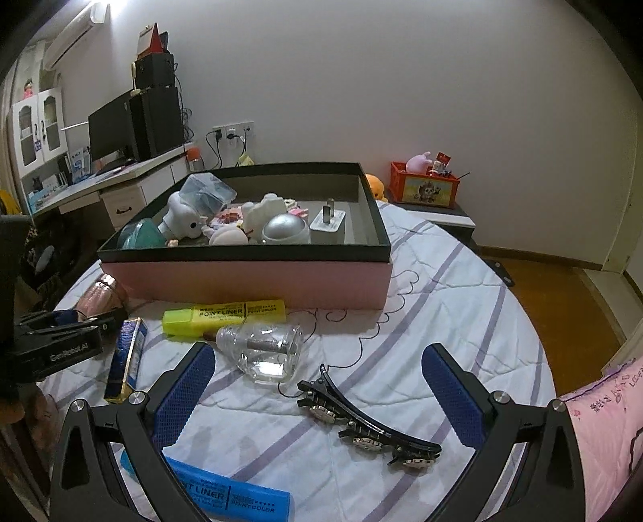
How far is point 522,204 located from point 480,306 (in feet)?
5.441

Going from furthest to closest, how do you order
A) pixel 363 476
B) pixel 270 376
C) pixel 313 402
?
pixel 270 376 → pixel 313 402 → pixel 363 476

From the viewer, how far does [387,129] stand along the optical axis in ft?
3.491

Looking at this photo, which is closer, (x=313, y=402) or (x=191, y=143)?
(x=313, y=402)

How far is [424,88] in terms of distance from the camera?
89.0 centimetres

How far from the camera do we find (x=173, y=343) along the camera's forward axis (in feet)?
0.542

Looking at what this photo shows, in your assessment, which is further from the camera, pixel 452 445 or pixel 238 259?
pixel 238 259

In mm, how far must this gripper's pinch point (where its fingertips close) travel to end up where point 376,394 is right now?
50

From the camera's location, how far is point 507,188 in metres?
1.137

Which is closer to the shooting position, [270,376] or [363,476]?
[363,476]

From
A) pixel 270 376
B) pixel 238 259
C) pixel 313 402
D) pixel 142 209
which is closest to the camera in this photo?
pixel 313 402

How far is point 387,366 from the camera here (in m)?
0.149

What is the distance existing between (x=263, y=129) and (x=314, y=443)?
4.400ft

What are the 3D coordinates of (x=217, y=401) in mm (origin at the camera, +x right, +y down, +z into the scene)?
(-62, 80, 133)

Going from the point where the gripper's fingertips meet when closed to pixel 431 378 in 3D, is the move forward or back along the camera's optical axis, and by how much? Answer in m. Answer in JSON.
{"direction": "back", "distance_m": 0.034}

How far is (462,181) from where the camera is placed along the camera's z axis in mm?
1175

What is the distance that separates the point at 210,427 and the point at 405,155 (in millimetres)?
1362

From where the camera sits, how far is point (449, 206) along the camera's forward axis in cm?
107.6

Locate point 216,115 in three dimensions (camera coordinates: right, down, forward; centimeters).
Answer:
(-53.6, -86.6, 105.6)

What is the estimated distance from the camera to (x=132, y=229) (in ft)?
0.695

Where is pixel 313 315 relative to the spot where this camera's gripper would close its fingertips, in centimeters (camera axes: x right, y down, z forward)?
(-0.3, -0.6, 5.9)

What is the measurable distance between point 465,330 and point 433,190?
108.1 centimetres

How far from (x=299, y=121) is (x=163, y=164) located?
0.706m

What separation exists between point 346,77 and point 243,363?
128.1 centimetres

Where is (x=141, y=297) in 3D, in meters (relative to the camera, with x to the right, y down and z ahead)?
(-0.175, 0.022, 0.203)

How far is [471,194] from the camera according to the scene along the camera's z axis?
121.8cm

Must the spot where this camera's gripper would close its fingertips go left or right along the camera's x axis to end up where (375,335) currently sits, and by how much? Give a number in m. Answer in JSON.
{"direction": "right", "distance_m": 0.042}
